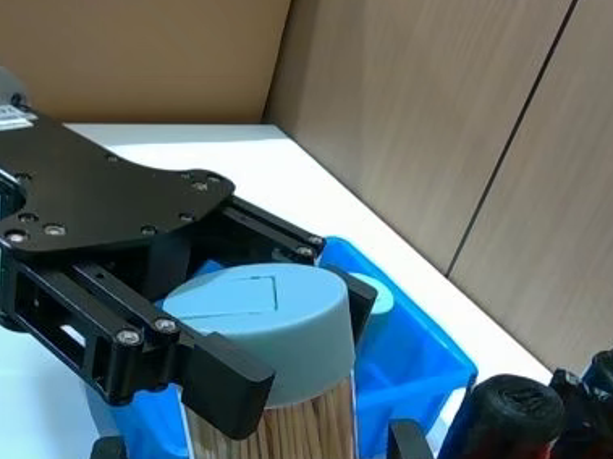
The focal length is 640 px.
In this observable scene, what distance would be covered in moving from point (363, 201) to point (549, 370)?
0.297m

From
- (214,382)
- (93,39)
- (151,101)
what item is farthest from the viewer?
(151,101)

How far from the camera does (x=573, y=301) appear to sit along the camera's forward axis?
0.582 m

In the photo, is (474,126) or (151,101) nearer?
(474,126)

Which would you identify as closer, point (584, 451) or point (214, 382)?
point (214, 382)

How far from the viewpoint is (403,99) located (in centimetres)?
73.0

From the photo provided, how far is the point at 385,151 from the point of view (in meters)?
0.759

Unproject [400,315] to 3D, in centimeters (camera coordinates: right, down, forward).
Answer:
(7.1, 6.6, 49.5)

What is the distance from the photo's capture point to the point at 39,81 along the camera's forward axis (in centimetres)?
73.2

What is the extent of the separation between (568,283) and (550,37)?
0.216 metres

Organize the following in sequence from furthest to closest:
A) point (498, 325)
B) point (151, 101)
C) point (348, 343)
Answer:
point (151, 101)
point (498, 325)
point (348, 343)

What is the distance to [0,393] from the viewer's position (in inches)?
15.85

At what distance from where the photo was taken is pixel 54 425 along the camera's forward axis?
39.2 centimetres

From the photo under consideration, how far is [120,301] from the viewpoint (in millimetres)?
145

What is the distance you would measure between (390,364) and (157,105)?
50.5 centimetres

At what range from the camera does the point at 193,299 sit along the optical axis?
0.165m

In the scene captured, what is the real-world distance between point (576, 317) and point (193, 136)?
501 millimetres

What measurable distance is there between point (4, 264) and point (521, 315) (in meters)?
0.556

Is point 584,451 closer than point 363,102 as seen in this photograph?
Yes

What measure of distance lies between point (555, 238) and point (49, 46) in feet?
1.896

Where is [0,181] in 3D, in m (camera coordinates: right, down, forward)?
(-0.089, -0.014, 0.179)

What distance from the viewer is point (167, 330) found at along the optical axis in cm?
14.1

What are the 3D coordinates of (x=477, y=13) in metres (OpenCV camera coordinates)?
(0.164, -0.208, 0.638)
